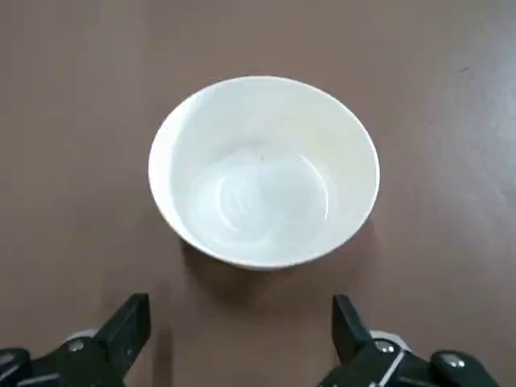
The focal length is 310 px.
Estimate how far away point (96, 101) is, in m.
0.233
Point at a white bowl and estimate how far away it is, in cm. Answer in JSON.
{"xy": [264, 171], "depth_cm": 19.8}
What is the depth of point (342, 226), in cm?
16.4
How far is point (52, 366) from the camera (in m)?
0.092
